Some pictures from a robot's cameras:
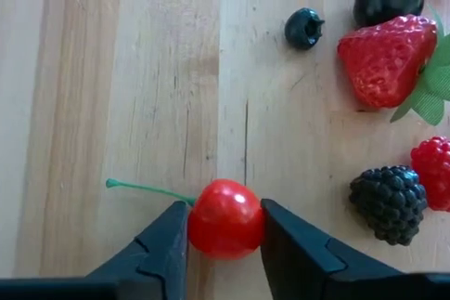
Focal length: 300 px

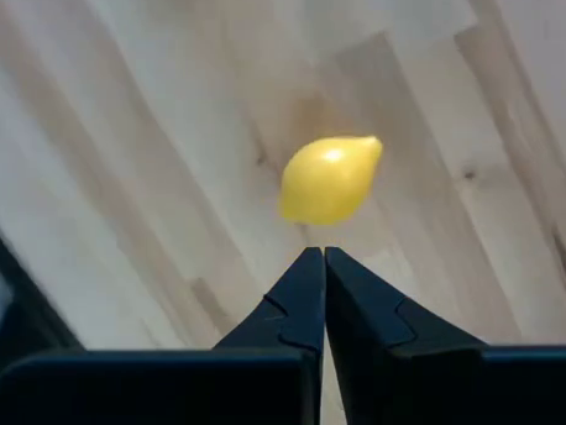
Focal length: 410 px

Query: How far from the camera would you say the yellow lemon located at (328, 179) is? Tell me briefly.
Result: Roughly 7.9 inches from the viewpoint.
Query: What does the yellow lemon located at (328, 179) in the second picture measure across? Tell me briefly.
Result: About 1.9 inches across.
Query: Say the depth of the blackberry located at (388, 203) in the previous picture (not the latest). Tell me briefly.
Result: Around 3.9 inches.
